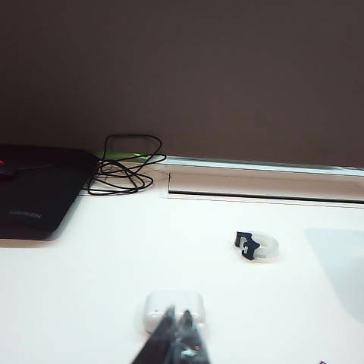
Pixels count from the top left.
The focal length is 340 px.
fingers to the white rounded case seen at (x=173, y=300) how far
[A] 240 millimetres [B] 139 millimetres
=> A
